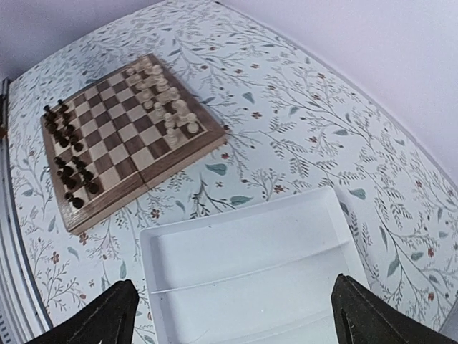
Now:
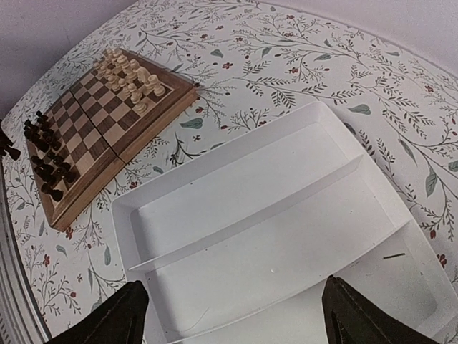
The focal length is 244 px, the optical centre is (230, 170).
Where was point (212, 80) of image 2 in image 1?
[240, 127]
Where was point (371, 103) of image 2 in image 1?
[367, 189]
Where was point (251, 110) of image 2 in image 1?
[270, 170]
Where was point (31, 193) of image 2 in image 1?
[41, 183]
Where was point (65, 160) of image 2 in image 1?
[87, 168]
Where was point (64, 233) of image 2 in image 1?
[77, 238]
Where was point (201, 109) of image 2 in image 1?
[226, 155]
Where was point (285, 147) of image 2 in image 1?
[291, 215]
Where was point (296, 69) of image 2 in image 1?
[316, 139]
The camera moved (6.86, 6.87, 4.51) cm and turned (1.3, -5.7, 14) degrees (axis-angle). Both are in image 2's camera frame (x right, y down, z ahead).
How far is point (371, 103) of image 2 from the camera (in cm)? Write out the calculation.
Same point in image 1: (367, 189)
Lens distortion: too large to triangulate
Estimated depth ≈ 28.1 cm
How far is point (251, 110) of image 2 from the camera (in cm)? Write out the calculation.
Same point in image 1: (270, 170)
Lens distortion: small
Corrected for the turn = (270, 170) rotated by (-1.3, 5.7, -14) degrees = (295, 163)
Disparity in y = 163 - 110 = 53 px
Pixels from centre = 163 - 170 = -7 px
Depth = (focal length · move down - pixels from centre · move ahead) / disparity = (244 · 6.87 - (-7) · 4.51) / 53 = (1676.28 - (-31.57)) / 53 = 1707.85 / 53 = 32.2 cm
